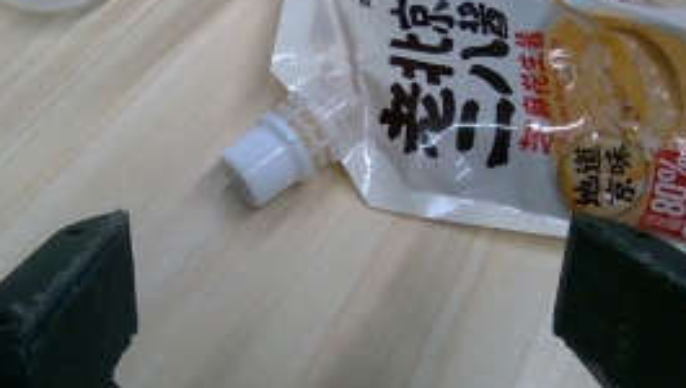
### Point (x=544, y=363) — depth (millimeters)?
145 mm.

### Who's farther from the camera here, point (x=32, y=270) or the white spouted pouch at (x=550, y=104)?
The white spouted pouch at (x=550, y=104).

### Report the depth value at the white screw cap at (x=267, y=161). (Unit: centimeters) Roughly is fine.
14 cm.

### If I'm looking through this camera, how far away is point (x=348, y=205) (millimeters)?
157 mm.

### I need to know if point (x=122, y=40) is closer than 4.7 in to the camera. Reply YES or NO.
NO.

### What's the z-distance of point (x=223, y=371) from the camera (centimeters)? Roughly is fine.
13 cm.

